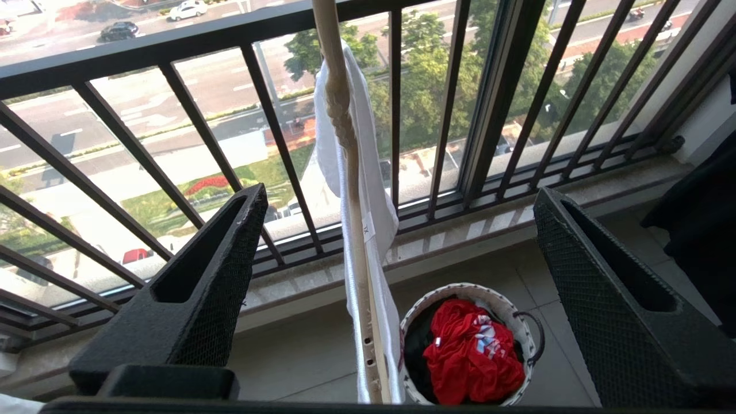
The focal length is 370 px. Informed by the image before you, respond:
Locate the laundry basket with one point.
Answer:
(499, 301)

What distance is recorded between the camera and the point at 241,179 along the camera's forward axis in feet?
2.281

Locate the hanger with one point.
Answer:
(357, 248)

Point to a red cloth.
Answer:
[471, 351]

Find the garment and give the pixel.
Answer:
[376,189]
